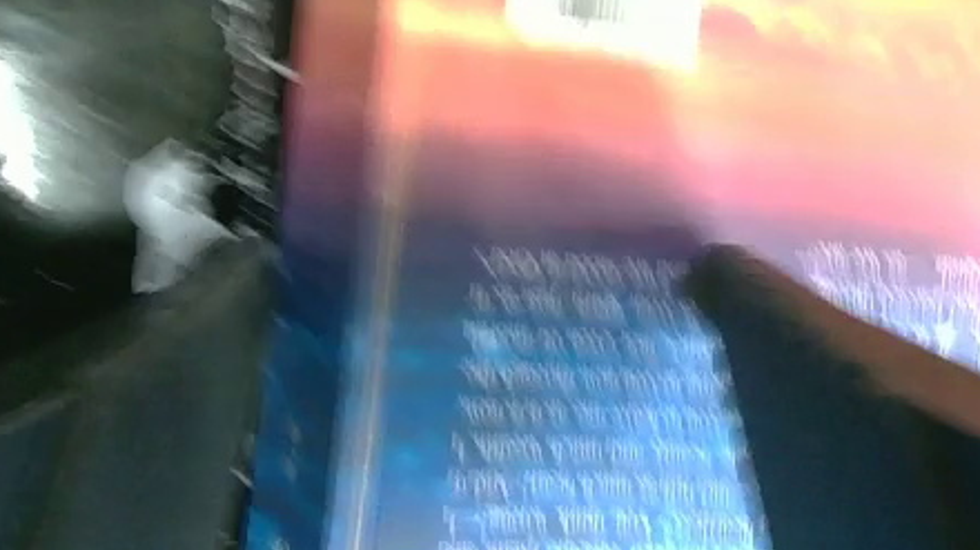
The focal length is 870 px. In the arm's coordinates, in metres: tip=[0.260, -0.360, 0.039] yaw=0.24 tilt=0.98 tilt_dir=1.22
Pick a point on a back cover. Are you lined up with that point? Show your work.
Back cover: pixel (729, 14)
Spot straight below the gripper: (497, 269)
Offset right in the picture ≈ 0.025 m
Offset up in the picture ≈ 0.043 m
Picture right, in the arm's axes = (cos(yaw), sin(yaw)) = (cos(0.24), sin(0.24)) = (0.971, 0.238)
Picture up, in the arm's axes = (-sin(yaw), cos(yaw)) = (-0.238, 0.971)
Move = offset right × picture right + offset up × picture up = 0.025 × (0.971, 0.238) + 0.043 × (-0.238, 0.971) = (0.014, 0.048) m
Target = tip + move = (0.260, -0.360) + (0.014, 0.048) = (0.274, -0.312) m
Distance to move = √(0.014² + 0.048²) = 0.050 m
Lined up (within 0.02 m)? 0.050 ≥ 0.02, so no
